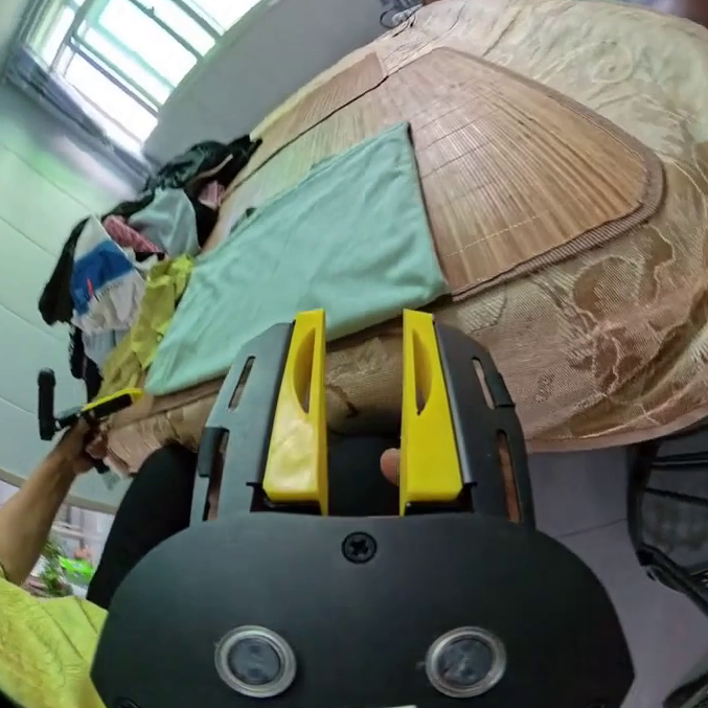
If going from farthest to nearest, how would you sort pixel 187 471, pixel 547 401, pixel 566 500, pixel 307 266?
pixel 566 500 > pixel 187 471 > pixel 307 266 > pixel 547 401

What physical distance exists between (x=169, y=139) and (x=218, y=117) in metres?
0.563

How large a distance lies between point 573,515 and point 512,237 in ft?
2.427

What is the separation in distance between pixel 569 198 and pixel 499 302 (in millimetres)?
118

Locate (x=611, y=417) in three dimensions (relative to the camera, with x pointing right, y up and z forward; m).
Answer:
(0.209, -0.057, 0.182)

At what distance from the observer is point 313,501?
64 mm

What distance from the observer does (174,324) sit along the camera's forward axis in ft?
1.961

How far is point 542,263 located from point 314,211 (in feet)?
1.152

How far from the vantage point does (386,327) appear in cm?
26.2

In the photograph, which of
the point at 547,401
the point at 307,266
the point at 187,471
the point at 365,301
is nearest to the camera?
the point at 547,401

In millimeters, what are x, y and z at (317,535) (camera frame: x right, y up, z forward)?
(-7, -35, 50)

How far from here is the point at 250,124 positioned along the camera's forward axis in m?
1.836

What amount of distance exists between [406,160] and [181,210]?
0.835 metres

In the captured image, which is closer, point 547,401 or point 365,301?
point 547,401

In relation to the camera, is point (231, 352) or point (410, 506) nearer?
point (410, 506)

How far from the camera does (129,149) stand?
1.859 m

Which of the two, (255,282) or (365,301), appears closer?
(365,301)

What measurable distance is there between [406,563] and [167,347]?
67.0 cm

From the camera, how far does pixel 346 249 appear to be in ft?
1.061

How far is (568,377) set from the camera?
188 millimetres

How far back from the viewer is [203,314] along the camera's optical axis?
515 millimetres

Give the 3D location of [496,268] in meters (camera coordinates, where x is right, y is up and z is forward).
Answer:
(0.115, 0.068, 0.213)

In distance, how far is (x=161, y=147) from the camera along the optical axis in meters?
1.947
